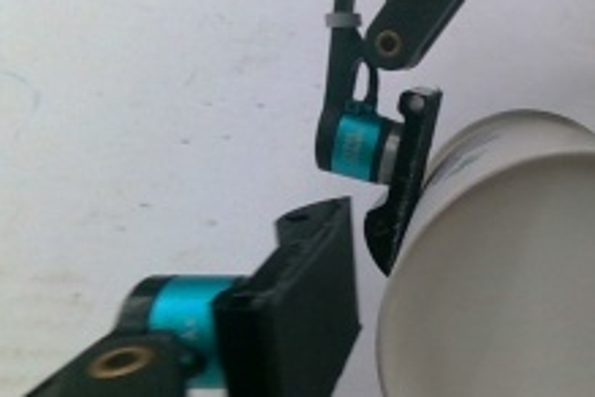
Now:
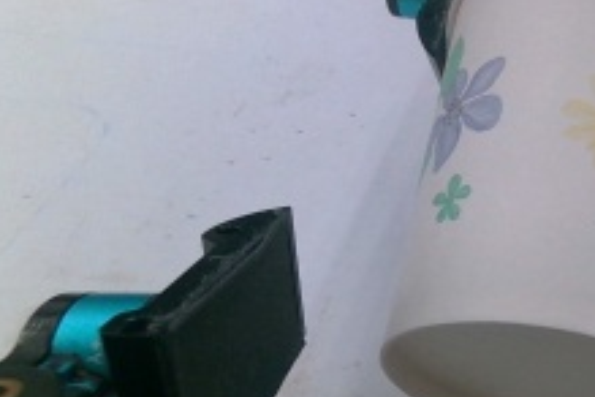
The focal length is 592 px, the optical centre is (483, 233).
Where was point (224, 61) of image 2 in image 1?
[169, 19]
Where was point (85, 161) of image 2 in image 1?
[16, 139]
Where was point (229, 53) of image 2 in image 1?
[175, 9]
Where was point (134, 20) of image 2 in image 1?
out of view
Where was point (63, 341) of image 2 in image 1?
on the gripper
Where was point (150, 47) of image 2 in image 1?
[82, 0]
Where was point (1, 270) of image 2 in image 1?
out of view
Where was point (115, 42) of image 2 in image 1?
out of view
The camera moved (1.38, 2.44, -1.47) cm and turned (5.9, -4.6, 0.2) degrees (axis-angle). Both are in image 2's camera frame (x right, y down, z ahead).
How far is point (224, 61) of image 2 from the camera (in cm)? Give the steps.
Match in image 1: (169, 19)
Lens distortion: small
Without the rotation = (169, 19) rotated by (-5.9, 4.6, -0.2) degrees = (235, 93)
Shift in y = 93 - 61 = 32 px
Pixels from centre = 93 - 233 = -140 px
Depth = (focal length * move down - pixels from centre * move ahead) / shift = (592 * 2.44 - (-140) * (-1.47)) / 32 = (1444.48 - 205.8) / 32 = 1238.68 / 32 = 38.7 cm
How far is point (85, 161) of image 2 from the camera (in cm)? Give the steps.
Match in image 1: (16, 139)
Lens distortion: too large to triangulate
Estimated depth ≈ 32.0 cm
